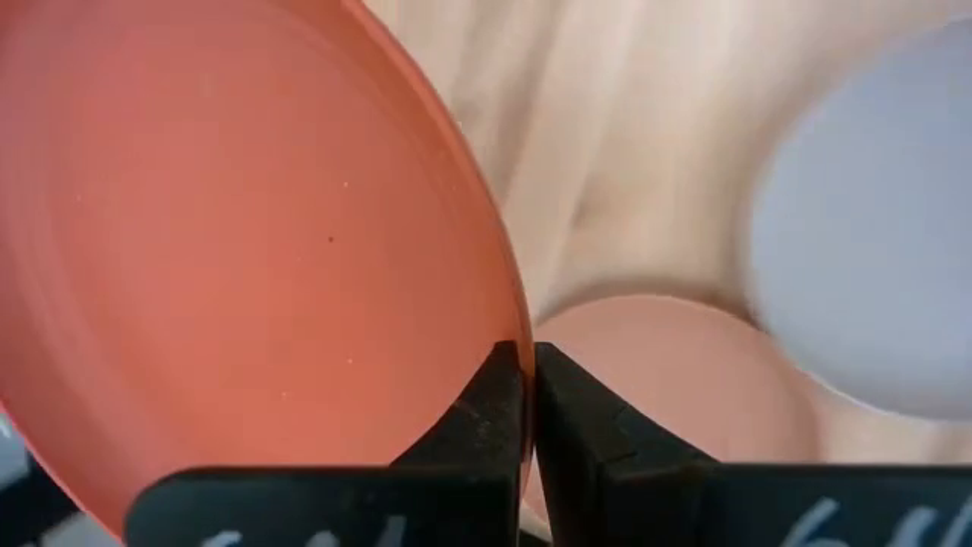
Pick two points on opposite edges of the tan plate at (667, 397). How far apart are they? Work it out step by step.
Actual size: about 16.2 cm
Edges: (595, 301), (823, 453)
Apparent size = sqrt((823 - 595)^2 + (453 - 301)^2) = 274 px
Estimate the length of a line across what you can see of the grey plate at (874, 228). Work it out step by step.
Actual size: about 17.9 cm
Edges: (858, 70), (858, 403)
Apparent size = 403 - 70 = 333 px
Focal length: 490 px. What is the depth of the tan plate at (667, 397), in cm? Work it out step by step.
Depth = focal length * actual size / apparent size = 490 * 16.2 / 274 = 29.0 cm
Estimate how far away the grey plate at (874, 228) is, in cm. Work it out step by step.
Depth = focal length * actual size / apparent size = 490 * 17.9 / 333 = 26.3 cm
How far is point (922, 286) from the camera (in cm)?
25.1
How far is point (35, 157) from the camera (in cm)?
14.9
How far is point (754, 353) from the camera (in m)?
0.286
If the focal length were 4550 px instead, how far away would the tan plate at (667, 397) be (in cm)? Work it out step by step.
Depth = focal length * actual size / apparent size = 4550 * 16.2 / 274 = 269.0 cm
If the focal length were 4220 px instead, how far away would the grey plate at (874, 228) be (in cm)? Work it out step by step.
Depth = focal length * actual size / apparent size = 4220 * 17.9 / 333 = 226.8 cm
